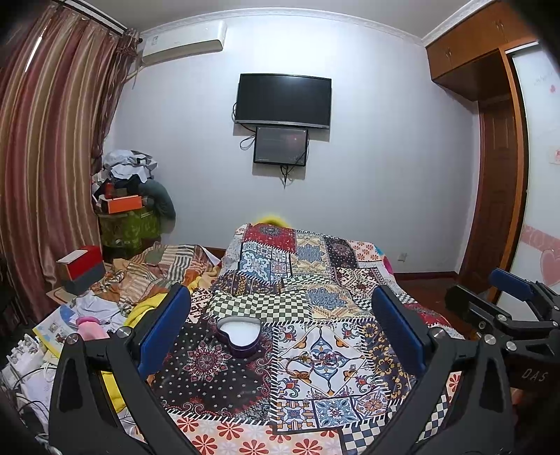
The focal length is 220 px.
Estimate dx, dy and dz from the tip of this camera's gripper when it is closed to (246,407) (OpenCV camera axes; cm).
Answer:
(-5.3, 24.7, 11.0)

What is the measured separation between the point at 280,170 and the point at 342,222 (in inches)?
26.00

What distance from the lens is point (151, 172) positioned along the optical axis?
1634 millimetres

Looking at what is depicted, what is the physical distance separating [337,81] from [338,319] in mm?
1751

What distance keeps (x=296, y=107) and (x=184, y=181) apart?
109.9 centimetres

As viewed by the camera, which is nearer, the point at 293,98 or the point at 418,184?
the point at 293,98

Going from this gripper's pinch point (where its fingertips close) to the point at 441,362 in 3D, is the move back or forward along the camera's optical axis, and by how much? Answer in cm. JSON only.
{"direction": "back", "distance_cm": 8.4}

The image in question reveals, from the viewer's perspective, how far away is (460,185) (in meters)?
1.620

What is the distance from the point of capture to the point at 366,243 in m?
1.054

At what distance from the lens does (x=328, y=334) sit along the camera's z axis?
426 mm

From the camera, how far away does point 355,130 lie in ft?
5.080

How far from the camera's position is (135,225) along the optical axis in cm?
134.6

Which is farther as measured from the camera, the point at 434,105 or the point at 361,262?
the point at 434,105

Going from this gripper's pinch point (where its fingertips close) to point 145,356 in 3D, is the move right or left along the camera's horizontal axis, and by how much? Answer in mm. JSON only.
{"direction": "left", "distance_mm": 51}

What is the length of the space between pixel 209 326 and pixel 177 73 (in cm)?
206.2

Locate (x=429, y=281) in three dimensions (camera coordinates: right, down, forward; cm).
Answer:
(156.9, 59.4, 183.0)

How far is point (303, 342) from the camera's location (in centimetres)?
41.4

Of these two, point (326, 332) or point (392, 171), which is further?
point (392, 171)

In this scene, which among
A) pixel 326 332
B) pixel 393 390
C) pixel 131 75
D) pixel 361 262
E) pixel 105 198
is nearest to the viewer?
pixel 393 390

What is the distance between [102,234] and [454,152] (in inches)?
130.84

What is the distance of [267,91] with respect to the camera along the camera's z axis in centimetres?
142.7

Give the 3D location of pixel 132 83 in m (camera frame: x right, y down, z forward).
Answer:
(-1.523, -1.449, 1.431)

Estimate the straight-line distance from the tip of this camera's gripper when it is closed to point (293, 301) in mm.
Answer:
435

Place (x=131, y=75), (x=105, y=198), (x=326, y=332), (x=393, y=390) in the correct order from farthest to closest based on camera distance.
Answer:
(x=131, y=75), (x=105, y=198), (x=326, y=332), (x=393, y=390)

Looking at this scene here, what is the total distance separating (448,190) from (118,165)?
117.18 inches

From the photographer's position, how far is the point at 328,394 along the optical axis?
0.916 feet

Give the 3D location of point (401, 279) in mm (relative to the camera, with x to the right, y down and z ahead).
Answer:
(1207, 546, 1874)
